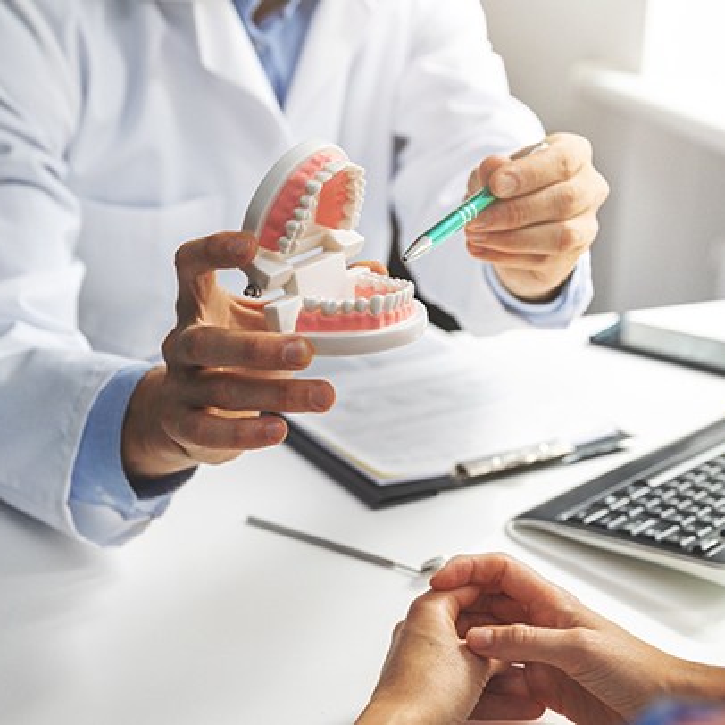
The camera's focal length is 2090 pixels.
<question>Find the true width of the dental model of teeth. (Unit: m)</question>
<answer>about 0.07 m</answer>
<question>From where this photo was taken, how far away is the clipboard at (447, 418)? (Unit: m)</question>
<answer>about 1.54 m</answer>
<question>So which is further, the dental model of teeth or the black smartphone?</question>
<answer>the black smartphone</answer>
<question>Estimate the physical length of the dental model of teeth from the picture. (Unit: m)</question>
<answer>about 0.12 m</answer>
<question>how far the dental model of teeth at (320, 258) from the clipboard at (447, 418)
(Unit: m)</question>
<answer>about 0.35 m</answer>
